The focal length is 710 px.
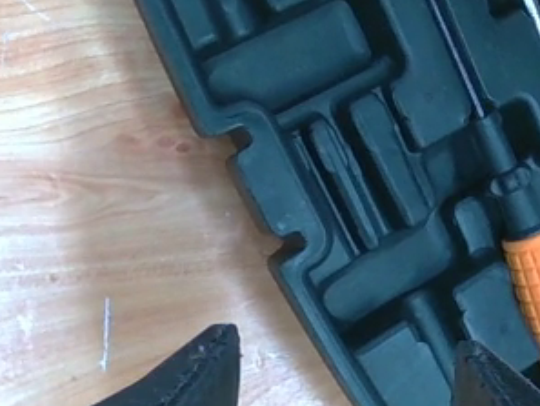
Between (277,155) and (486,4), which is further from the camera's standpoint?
(486,4)

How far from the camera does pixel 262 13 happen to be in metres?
0.213

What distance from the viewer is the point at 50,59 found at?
0.724 feet

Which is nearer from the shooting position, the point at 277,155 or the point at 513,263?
the point at 277,155

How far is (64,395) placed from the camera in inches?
8.62

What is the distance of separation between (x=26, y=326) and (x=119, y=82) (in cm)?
7.8

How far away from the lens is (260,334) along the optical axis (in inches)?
9.21

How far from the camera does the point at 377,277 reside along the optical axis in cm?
23.1

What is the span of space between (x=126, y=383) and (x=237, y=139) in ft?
0.273

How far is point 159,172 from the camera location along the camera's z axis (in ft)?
0.745

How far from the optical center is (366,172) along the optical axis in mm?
220

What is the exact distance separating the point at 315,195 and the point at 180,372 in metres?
0.099

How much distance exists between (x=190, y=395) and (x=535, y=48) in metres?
0.181

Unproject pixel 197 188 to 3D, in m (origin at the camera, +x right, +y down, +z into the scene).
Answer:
(-0.022, -0.004, 0.230)

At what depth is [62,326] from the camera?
219 mm

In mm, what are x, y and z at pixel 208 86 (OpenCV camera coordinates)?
(-17, -32, 204)

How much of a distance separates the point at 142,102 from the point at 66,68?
0.024 meters

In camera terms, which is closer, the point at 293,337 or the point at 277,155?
the point at 277,155

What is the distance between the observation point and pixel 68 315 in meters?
0.220

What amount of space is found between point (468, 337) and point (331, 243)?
5.9cm

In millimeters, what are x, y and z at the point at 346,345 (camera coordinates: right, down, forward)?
(24, 44, 218)
